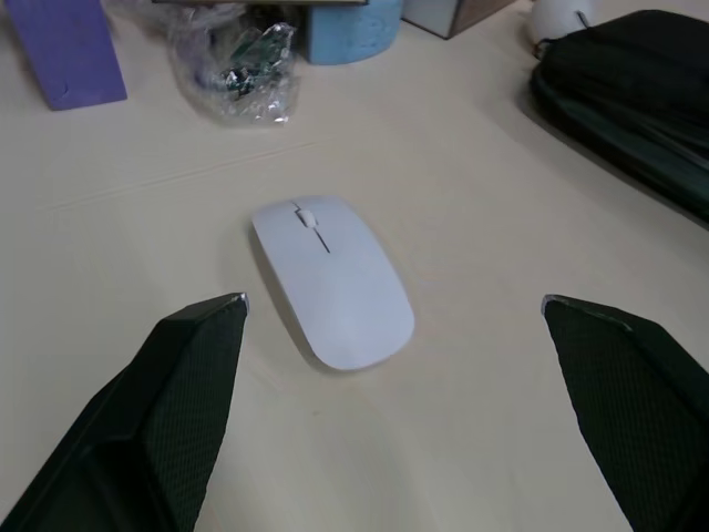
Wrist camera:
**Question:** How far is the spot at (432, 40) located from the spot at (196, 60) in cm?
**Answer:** Roughly 25.5 centimetres

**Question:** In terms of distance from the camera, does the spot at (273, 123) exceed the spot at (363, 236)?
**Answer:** Yes

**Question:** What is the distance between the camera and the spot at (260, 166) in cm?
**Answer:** Roughly 30.3 centimetres

